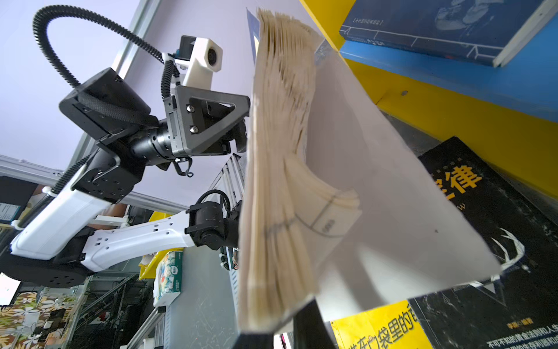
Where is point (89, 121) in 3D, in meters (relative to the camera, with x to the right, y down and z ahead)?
(-0.228, -0.052, 0.231)

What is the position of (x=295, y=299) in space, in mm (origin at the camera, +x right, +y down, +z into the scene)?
(5, 42, 67)

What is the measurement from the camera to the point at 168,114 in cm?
21.3

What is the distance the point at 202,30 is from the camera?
506mm

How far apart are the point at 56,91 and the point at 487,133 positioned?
83.8 centimetres

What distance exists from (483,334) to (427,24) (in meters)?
0.266

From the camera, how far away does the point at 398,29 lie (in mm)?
198

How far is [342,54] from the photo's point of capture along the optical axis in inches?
10.96

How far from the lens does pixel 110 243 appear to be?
0.371 meters

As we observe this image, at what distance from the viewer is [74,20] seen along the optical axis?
421 mm

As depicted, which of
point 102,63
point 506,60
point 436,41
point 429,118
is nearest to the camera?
point 506,60

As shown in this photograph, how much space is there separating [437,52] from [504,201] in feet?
0.528

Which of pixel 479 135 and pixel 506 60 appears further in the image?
pixel 479 135

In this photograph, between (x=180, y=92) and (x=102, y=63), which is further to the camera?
(x=102, y=63)

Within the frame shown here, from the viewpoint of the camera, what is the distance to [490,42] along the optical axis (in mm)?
137

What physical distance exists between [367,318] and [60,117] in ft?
2.554

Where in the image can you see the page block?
(287, 181)

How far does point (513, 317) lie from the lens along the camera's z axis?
171 mm
